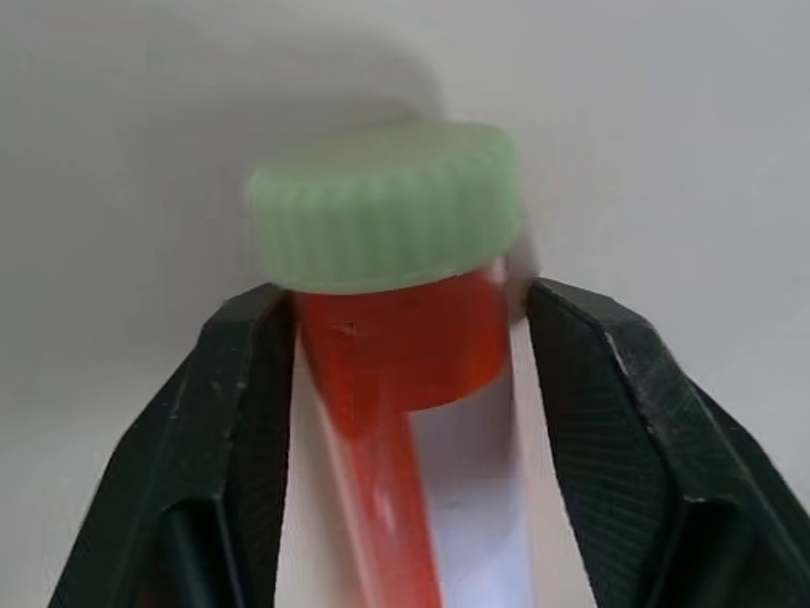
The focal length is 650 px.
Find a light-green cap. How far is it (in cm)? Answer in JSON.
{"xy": [389, 205], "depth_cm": 7.4}
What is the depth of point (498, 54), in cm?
9.4
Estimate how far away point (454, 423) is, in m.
0.090
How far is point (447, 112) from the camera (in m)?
0.095
